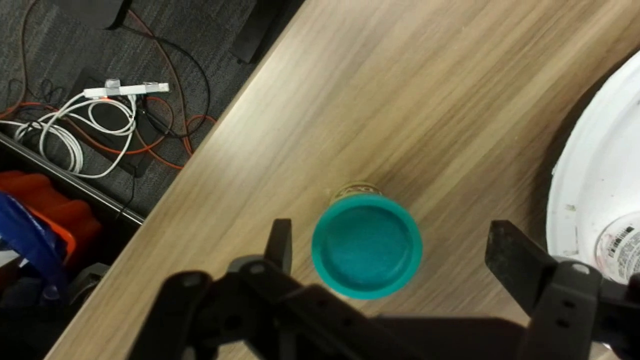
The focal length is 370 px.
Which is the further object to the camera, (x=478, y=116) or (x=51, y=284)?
(x=51, y=284)

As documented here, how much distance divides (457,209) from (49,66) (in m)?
1.520

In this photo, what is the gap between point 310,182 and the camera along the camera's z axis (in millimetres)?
217

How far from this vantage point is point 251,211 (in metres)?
0.224

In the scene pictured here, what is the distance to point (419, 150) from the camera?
21.0 centimetres

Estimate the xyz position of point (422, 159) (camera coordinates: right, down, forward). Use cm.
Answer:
(5.8, -1.3, 21.1)

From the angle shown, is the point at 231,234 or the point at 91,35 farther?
the point at 91,35

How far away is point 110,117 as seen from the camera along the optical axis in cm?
129.3

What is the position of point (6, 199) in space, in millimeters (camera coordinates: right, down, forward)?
(-851, 46, 992)

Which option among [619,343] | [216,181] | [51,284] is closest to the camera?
[619,343]

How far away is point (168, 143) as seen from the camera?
131.0 centimetres

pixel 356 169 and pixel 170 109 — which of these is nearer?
pixel 356 169

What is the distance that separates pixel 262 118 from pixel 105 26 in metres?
0.247

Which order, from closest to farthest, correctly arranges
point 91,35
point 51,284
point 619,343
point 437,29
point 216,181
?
point 619,343 < point 437,29 < point 216,181 < point 51,284 < point 91,35

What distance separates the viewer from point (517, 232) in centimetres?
14.0

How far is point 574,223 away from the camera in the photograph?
196mm

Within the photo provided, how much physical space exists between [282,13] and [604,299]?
4.002 ft

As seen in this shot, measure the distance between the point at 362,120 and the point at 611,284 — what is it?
132 millimetres

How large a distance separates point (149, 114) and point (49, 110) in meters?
0.360

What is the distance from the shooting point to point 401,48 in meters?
0.196

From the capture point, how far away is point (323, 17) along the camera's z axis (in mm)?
194

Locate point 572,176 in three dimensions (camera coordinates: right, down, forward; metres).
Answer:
(0.130, -0.003, 0.190)

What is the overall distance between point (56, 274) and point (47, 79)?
0.689 metres
